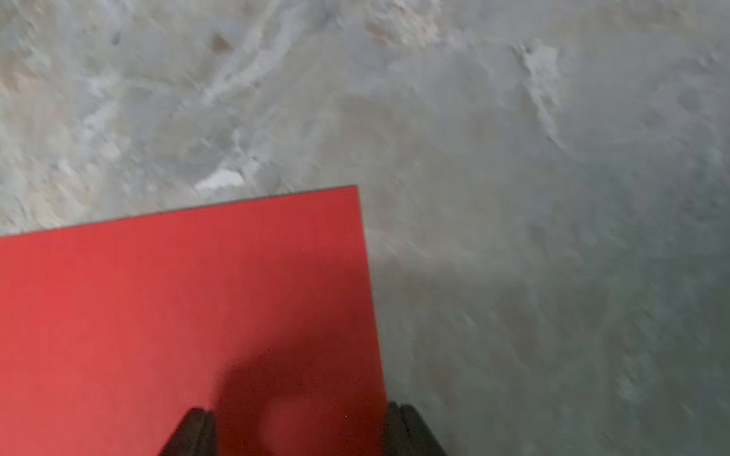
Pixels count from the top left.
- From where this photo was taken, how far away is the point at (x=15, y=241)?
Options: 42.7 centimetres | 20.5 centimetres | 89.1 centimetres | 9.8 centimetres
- 9.8 centimetres
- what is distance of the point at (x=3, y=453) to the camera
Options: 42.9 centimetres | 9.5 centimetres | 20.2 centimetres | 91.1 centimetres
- 9.5 centimetres
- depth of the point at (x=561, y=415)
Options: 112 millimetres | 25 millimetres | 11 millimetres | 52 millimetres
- 112 millimetres
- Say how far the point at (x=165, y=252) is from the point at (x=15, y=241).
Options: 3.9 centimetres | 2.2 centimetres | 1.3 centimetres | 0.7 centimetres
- 3.9 centimetres
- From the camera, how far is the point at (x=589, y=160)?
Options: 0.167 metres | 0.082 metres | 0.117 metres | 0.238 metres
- 0.117 metres
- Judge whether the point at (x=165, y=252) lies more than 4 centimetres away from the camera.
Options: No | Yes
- Yes
